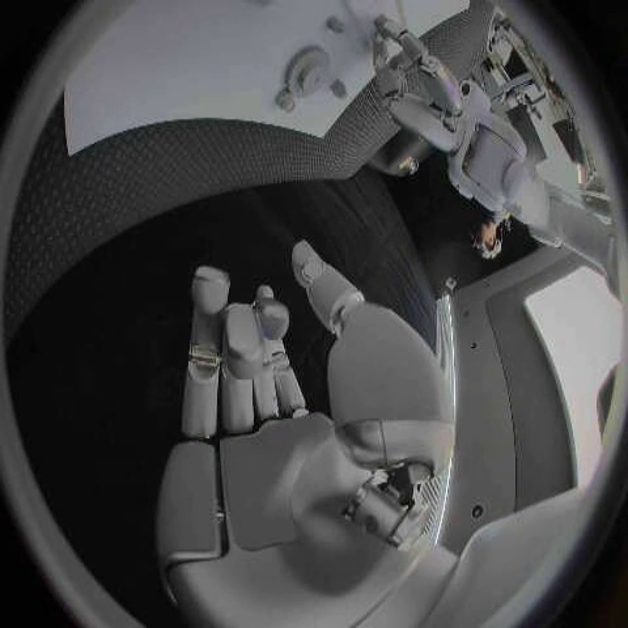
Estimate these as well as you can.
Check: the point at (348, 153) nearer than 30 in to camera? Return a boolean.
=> true
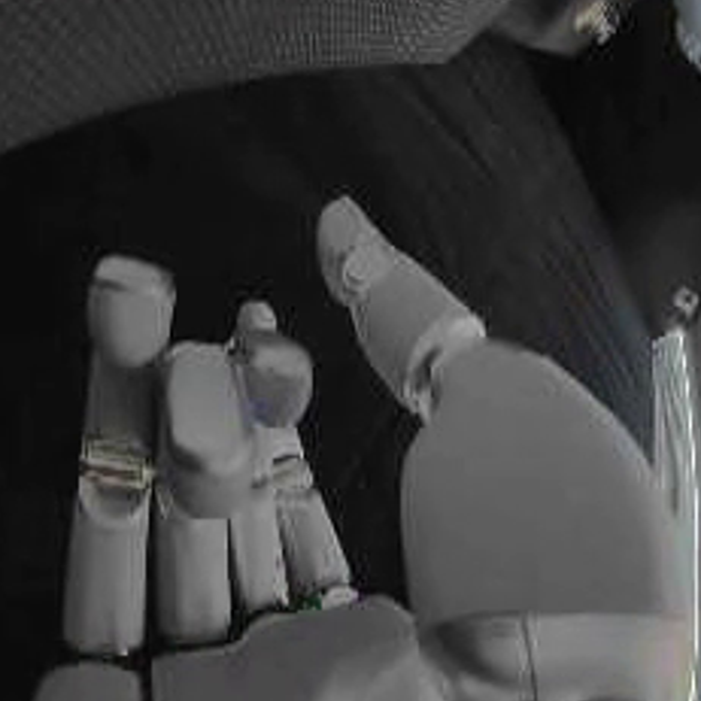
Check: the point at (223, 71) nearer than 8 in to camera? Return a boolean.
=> false
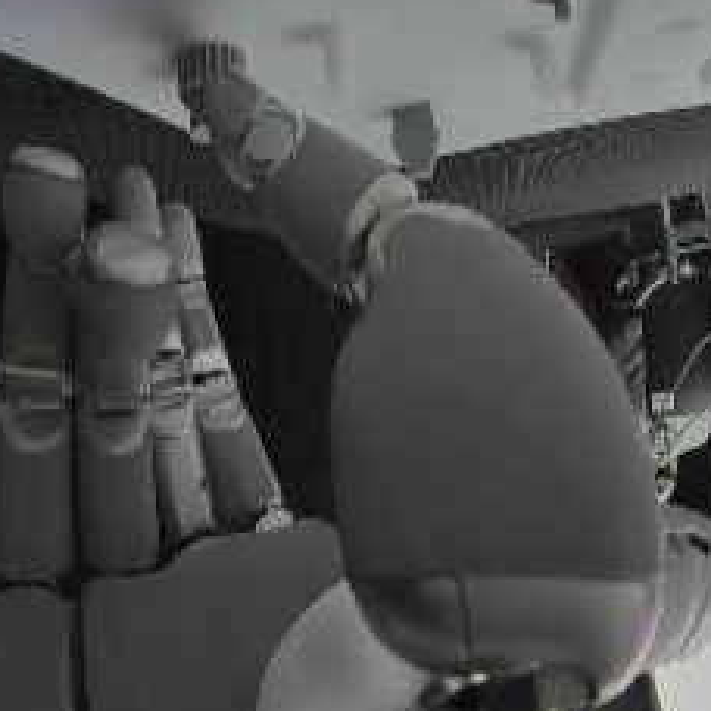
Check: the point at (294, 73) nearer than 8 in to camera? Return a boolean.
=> true
